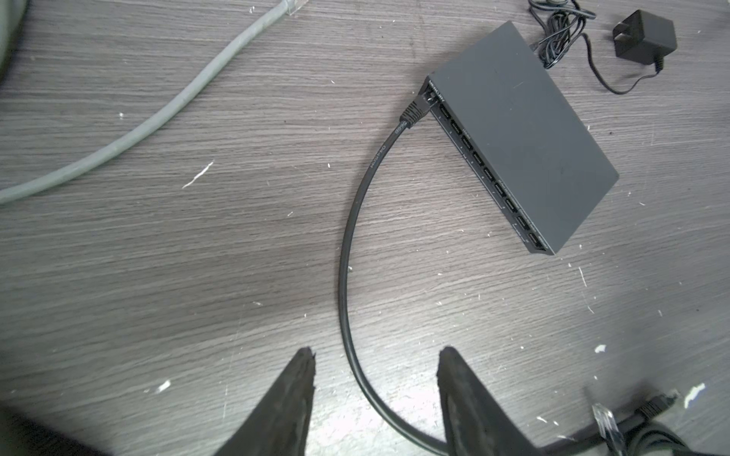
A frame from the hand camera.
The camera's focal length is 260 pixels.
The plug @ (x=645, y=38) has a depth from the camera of 0.261 m.
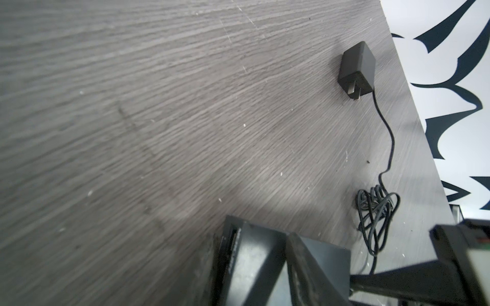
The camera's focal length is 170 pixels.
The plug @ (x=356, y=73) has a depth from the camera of 0.191 m.
